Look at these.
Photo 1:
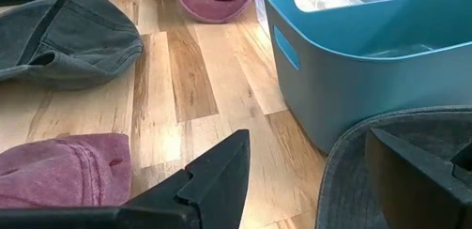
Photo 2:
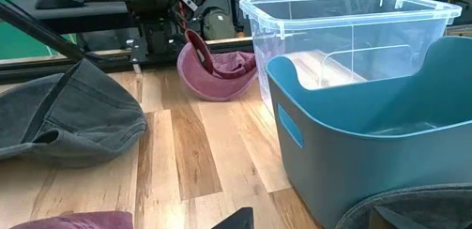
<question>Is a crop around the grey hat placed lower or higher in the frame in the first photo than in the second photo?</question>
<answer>higher</answer>
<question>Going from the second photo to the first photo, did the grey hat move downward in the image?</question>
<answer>no</answer>
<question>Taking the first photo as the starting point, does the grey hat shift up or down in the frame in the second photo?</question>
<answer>down</answer>
